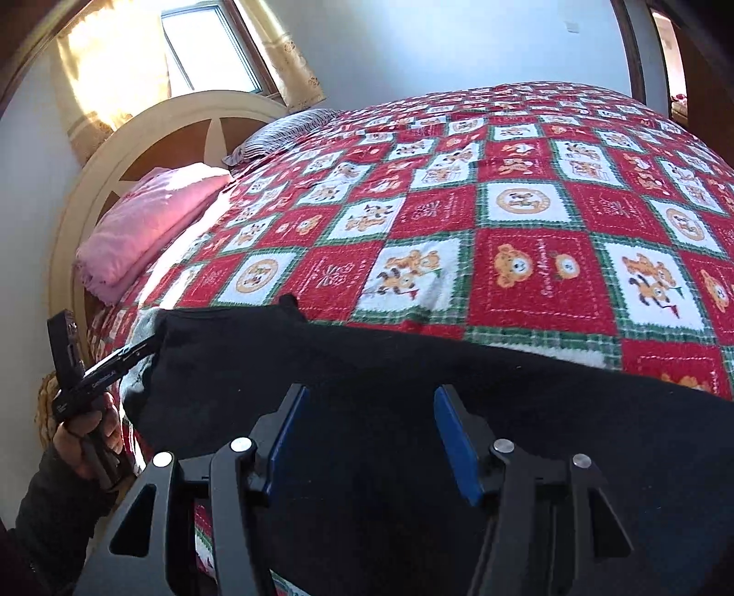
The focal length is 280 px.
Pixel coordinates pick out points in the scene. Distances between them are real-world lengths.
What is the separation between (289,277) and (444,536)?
245mm

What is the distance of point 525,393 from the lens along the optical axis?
12.7cm

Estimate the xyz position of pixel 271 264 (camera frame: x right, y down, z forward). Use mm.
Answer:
(-107, -56, 292)

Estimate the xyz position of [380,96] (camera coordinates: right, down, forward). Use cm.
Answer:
(8.6, -176.2, 175.6)

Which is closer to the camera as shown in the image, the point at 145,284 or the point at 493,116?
the point at 493,116

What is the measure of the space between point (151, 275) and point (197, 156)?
0.895 meters

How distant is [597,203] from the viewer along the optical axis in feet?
0.600

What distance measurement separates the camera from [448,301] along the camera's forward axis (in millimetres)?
176

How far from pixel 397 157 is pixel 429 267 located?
1.031ft

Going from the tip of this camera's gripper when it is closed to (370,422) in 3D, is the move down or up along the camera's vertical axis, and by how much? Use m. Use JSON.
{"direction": "down", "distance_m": 0.025}

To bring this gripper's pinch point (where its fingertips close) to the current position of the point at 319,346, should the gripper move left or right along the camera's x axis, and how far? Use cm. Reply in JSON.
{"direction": "left", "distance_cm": 3.5}

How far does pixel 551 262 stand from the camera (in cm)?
16.2

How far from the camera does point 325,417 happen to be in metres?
0.160

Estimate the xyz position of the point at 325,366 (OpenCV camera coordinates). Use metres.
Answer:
(-0.028, 0.033, 0.178)

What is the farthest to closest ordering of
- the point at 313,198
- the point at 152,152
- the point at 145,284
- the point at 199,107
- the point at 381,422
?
the point at 199,107, the point at 152,152, the point at 145,284, the point at 313,198, the point at 381,422

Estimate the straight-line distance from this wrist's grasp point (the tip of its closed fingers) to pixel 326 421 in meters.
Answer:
0.048

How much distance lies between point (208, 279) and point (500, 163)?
40.5 centimetres

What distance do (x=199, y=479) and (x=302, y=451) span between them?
0.092 metres

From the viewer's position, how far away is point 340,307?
0.701ft

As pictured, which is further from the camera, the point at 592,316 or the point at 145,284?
the point at 145,284

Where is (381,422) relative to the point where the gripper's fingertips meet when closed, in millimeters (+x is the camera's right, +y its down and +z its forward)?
(5, 24, 22)

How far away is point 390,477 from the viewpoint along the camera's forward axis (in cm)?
13.0

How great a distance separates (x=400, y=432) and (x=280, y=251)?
24.1 centimetres

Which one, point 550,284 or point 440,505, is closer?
point 440,505

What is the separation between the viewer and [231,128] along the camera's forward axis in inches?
44.08

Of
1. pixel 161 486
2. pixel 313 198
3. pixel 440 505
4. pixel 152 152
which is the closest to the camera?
pixel 161 486

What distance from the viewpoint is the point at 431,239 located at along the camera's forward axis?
22.8cm
